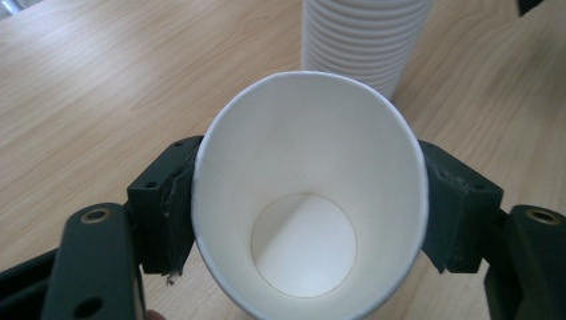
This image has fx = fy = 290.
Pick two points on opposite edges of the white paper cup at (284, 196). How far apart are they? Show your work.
True size ≈ 6.7 cm
Edges: (192, 196), (426, 196)
Size in pixels = 426 - 192 = 234 px
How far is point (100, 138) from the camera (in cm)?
21.5
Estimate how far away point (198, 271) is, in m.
0.17
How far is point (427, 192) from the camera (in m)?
0.08
